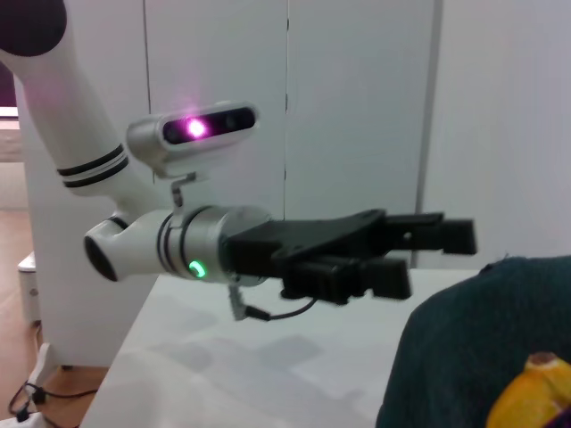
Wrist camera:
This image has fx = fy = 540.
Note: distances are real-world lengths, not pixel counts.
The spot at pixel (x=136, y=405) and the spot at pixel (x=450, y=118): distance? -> 0.96 m
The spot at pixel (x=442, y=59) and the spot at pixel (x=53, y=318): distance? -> 1.35 m
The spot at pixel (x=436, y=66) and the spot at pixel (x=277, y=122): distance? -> 0.39 m
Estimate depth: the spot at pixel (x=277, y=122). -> 1.30 m
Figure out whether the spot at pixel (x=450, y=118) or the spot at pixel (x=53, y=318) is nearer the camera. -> The spot at pixel (x=450, y=118)
